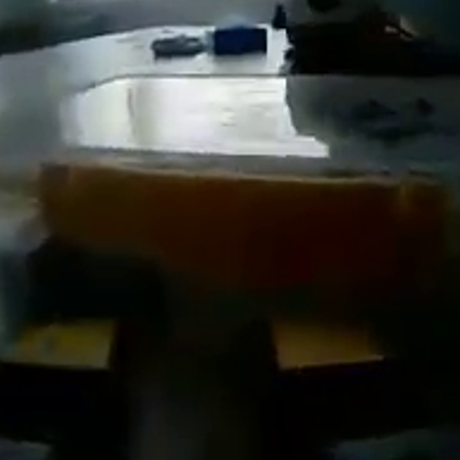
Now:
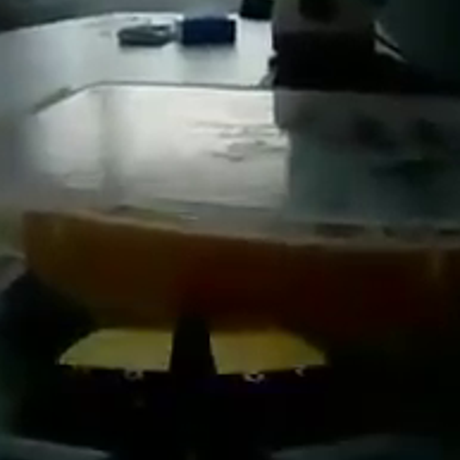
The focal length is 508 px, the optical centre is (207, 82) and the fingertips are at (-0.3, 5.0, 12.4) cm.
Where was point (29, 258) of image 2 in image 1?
[47, 211]
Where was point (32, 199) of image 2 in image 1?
[59, 157]
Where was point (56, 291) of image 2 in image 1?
[77, 246]
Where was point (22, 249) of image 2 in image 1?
[40, 200]
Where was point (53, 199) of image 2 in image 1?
[78, 156]
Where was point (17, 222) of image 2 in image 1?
[36, 175]
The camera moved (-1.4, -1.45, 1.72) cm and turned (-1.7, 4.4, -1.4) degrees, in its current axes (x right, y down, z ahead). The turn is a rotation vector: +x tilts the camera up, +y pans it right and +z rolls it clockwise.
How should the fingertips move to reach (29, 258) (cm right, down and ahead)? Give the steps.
In image 1: (47, 211)
Lens distortion: too large to triangulate
Depth ≈ 14.6 cm
Right of the camera ≈ -5.6 cm
Down from the camera ≈ 5.5 cm
Offset = (right, down, depth) - fingertips = (-5.6, 5.5, 14.6) - (-0.3, 5.0, 12.4) = (-5.3, 0.5, 2.2) cm
Is that point where the fingertips would close? no
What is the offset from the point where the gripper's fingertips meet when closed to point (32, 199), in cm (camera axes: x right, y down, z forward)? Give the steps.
In image 1: (59, 157)
Lens distortion: significant, but it mostly cancels in the depth
Without the rotation = (59, 157) rotated by (1.7, -4.4, 1.4) degrees = (15, 139)
Shift in y = 139 - 199 = -60 px
Pixels from centre = 139 - 82 = 57 px
Depth = (focal length × move down - pixels from centre × move ahead) / shift = (508 × (-1.45) - 57 × 1.72) / (-60) = (-736.6 - 98.04) / (-60) = -834.64 / (-60) = 13.9 cm
Right of the camera ≈ -5.1 cm
Down from the camera ≈ 3.4 cm
Offset = (right, down, depth) - fingertips = (-5.1, 3.4, 13.9) - (-0.3, 5.0, 12.4) = (-4.8, -1.6, 1.5) cm
Is that point where the fingertips would close? maybe
